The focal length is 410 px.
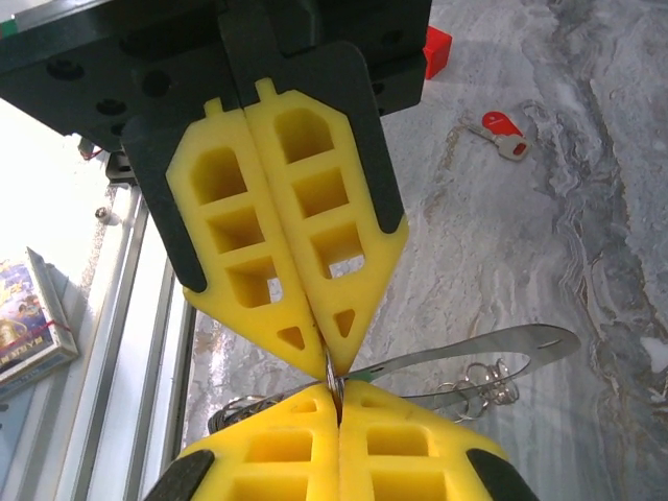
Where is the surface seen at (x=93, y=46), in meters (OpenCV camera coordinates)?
(-0.048, -0.041, 0.080)

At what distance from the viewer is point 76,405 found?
0.815ft

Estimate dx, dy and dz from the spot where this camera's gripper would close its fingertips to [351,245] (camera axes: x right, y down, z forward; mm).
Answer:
(3, -37, 2)

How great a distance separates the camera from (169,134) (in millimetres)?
83

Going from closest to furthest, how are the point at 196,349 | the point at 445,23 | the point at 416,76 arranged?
the point at 416,76 → the point at 196,349 → the point at 445,23

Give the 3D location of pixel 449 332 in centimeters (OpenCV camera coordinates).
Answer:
(7.3, 5.2, 26.1)

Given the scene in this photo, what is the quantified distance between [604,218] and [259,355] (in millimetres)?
264

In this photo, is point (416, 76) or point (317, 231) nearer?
point (317, 231)

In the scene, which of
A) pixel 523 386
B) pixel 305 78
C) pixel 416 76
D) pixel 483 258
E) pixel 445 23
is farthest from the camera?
pixel 445 23

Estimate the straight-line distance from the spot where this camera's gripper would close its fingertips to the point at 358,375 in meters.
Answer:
0.163

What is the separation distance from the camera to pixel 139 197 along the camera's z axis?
0.324 meters

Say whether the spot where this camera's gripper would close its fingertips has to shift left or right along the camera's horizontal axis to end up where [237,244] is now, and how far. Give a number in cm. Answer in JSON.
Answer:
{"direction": "left", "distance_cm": 2.4}

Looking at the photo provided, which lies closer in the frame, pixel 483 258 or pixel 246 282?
pixel 246 282

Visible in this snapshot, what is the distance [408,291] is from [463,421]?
0.086 m

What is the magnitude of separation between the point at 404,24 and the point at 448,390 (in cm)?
20.4

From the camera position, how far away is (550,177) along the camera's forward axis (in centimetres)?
31.6

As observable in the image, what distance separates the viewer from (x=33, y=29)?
8.0cm

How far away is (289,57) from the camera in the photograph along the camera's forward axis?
81 millimetres

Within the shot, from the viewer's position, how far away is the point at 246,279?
0.094 metres

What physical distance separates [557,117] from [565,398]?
235mm

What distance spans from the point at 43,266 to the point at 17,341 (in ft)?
0.199

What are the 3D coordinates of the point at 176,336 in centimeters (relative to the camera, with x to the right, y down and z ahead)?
(-10.5, 5.7, 26.8)

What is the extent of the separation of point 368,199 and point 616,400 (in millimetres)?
240

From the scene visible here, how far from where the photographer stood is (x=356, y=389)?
0.086 meters

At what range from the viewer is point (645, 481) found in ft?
0.711

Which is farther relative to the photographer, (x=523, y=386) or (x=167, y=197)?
(x=523, y=386)

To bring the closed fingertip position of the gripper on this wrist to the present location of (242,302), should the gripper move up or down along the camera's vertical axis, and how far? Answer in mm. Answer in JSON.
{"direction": "up", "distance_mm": 24}
